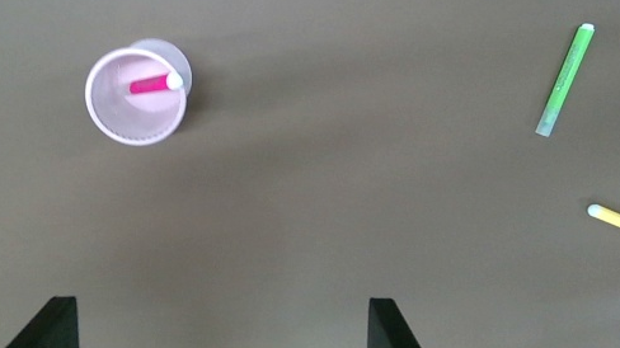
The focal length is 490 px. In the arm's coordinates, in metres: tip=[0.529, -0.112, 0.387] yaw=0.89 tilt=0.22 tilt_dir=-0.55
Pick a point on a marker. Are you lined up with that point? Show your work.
Marker: pixel (155, 84)
Spot straight below the gripper: (235, 69)
Offset right in the picture ≈ -0.087 m
Offset up in the picture ≈ -0.012 m
Picture right, in the arm's axes = (cos(yaw), sin(yaw)) = (cos(0.89), sin(0.89)) = (0.629, 0.777)
Picture up, in the arm's axes = (-sin(yaw), cos(yaw)) = (-0.777, 0.629)
Move = offset right * picture right + offset up * picture up = -0.087 * (0.629, 0.777) + (-0.012) * (-0.777, 0.629) = (-0.045, -0.075) m
Goal = tip + move = (0.529, -0.112) + (-0.045, -0.075) = (0.484, -0.187) m
Distance to move = sqrt((-0.045)^2 + (-0.075)^2) = 0.087 m
Lined up (within 0.02 m)? 0.087 >= 0.02, so no
